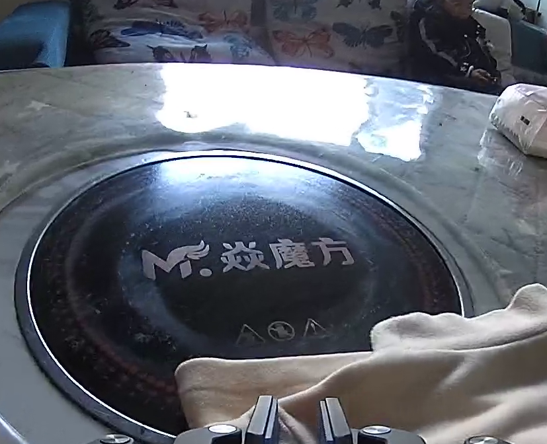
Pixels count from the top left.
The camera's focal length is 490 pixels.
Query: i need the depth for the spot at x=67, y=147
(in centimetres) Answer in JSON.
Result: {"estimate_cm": 33.2}
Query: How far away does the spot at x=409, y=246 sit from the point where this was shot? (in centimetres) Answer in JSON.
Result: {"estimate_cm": 29.1}
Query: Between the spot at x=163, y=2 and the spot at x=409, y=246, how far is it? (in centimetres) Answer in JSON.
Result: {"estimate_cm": 158.1}
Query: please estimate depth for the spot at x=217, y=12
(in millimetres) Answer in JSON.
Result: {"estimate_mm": 1657}
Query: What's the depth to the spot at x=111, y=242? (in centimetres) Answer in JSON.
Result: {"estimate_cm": 25.3}
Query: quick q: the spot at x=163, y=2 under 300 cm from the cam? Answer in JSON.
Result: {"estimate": true}
